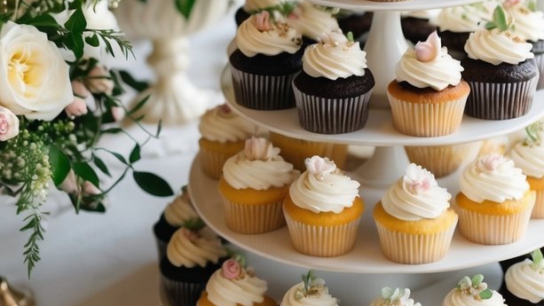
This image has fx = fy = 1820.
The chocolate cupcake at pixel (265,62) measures 0.2 feet across.
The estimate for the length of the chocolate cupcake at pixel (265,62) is 0.3 feet.
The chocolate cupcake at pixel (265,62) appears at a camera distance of 5.0 feet.
